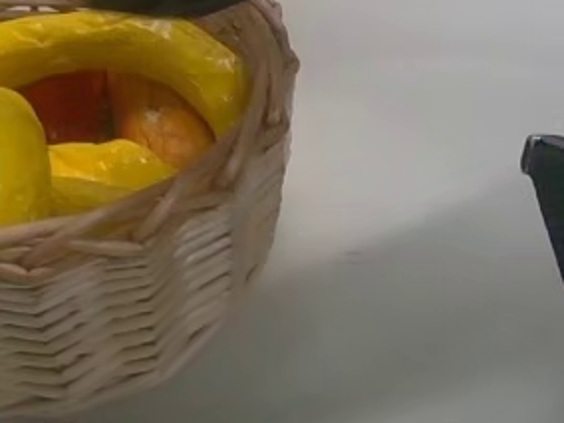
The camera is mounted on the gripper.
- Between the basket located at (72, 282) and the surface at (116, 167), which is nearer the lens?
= basket located at (72, 282)
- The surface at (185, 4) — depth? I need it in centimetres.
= 18.8
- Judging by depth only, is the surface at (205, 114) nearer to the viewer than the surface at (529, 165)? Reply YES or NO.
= NO.
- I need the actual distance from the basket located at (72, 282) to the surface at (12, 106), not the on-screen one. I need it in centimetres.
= 8.5
